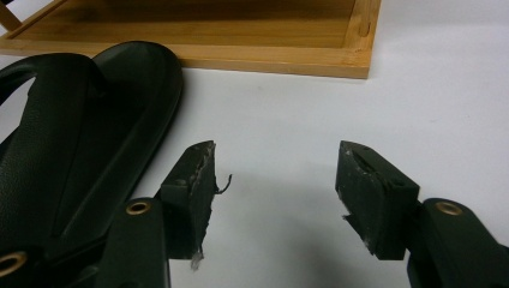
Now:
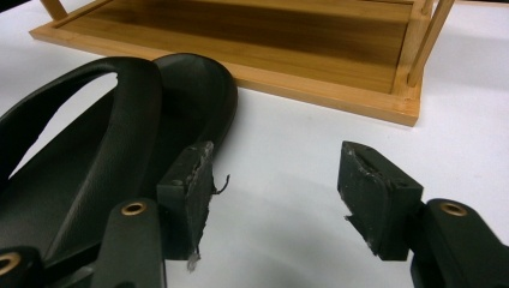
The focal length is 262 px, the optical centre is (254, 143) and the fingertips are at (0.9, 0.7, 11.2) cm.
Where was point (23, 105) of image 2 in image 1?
out of view
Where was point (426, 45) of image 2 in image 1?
out of view
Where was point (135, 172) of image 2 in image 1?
[55, 170]
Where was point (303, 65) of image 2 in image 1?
[252, 33]
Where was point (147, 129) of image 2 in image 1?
[66, 125]
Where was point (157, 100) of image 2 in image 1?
[81, 94]
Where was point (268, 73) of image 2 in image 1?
[214, 48]
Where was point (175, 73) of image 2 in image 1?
[120, 64]
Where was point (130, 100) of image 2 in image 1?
[44, 98]
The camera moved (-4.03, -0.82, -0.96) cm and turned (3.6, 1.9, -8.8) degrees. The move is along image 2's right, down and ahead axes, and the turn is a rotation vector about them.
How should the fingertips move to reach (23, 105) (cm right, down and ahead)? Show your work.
In image 1: out of view, so can't triangulate
Depth ≈ 15.9 cm
Right of the camera ≈ -14.2 cm
Down from the camera ≈ -2.4 cm
Offset = (right, down, depth) - fingertips = (-14.2, -2.4, 15.9) - (0.9, 0.7, 11.2) = (-15.1, -3.1, 4.7) cm
Is that point where the fingertips would close? no
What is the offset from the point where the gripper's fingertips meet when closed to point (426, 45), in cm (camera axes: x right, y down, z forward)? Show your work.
In image 1: out of view, so can't triangulate
Depth ≈ 17.7 cm
Right of the camera ≈ 11.8 cm
Down from the camera ≈ -6.8 cm
Offset = (right, down, depth) - fingertips = (11.8, -6.8, 17.7) - (0.9, 0.7, 11.2) = (10.9, -7.5, 6.5) cm
Is that point where the fingertips would close? no
